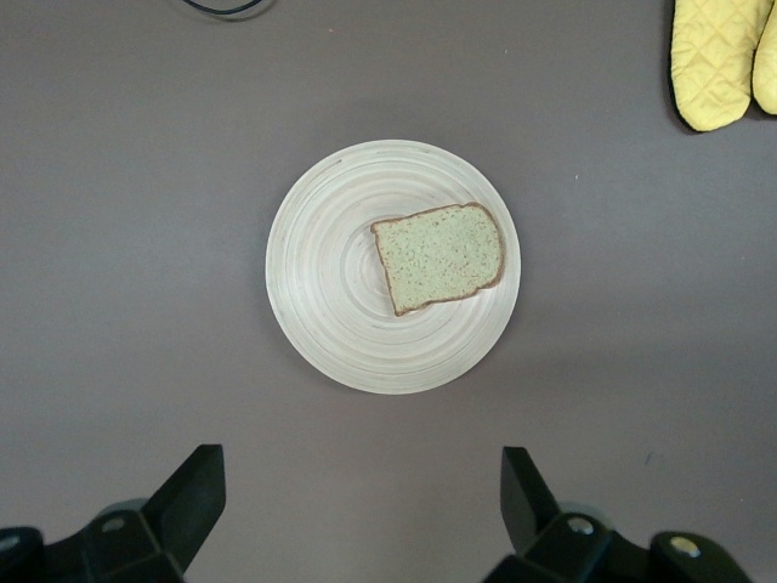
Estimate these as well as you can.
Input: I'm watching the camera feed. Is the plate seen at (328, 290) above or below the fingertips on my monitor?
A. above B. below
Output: A. above
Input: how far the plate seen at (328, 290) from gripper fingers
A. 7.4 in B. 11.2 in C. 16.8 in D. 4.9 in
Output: C. 16.8 in
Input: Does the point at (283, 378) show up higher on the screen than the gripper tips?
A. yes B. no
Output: A. yes
